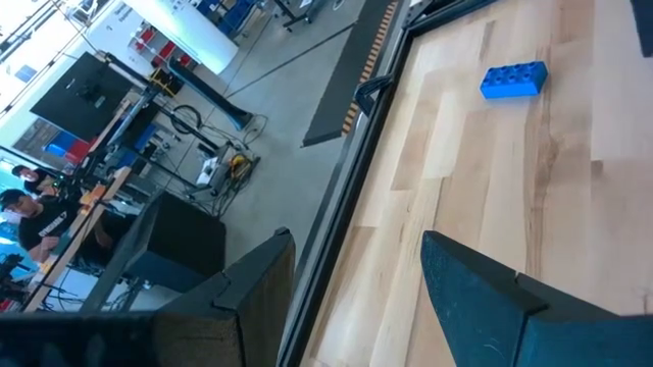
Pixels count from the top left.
Work out how far left or right the blue block at column 513, row 81 is from the claw. Answer in meters. Use signs: + is left. -0.199
How far in the gripper's pointing direction does the blue block at column 513, row 81 lie beyond the fingertips, in meters? 0.297
how far up or down should you move the gripper, in its own frame, to line up on the blue block at column 513, row 81, in meters? Count up as positive. 0.041
